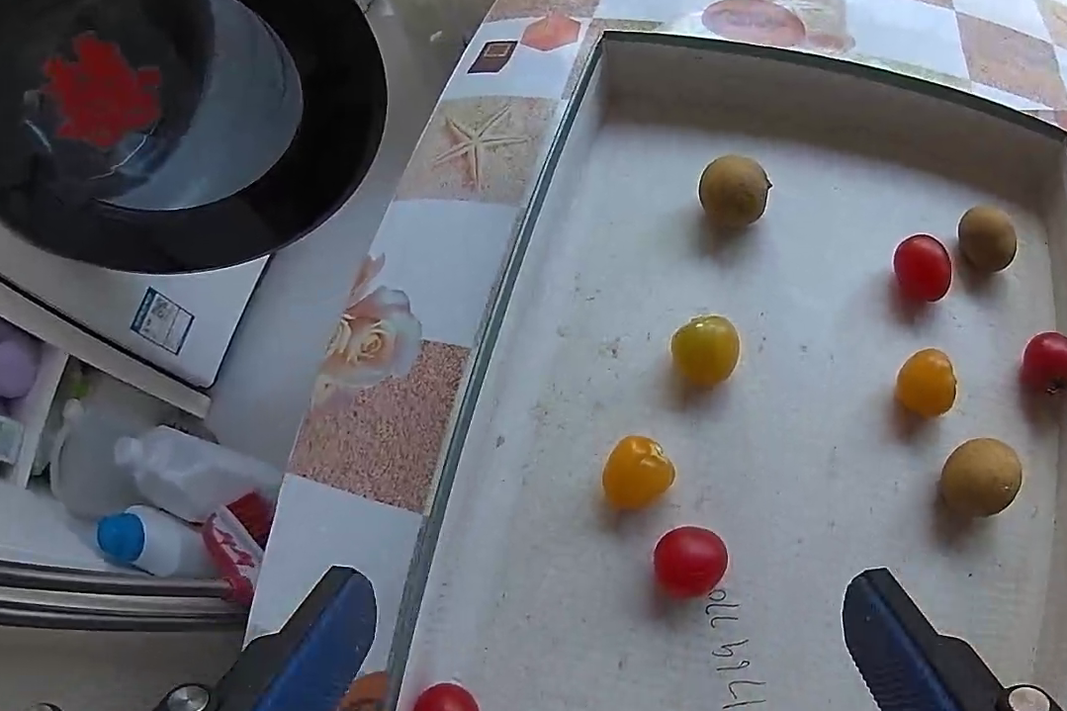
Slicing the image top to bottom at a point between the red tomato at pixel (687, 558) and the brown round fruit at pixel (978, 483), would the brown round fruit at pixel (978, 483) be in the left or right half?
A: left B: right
B

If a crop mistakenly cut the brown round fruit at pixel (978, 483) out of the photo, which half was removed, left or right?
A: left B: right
B

